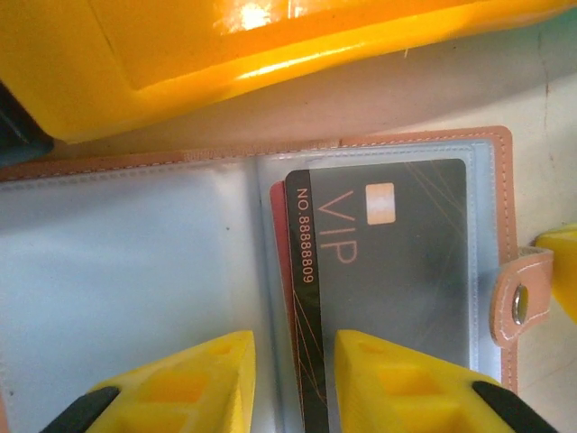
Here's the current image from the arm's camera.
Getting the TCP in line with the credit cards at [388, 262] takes 1.0 inches right and 0.7 inches up.
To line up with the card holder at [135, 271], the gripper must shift left.
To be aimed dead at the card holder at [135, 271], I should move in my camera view up.
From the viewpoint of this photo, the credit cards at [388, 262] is 3.9 inches away.
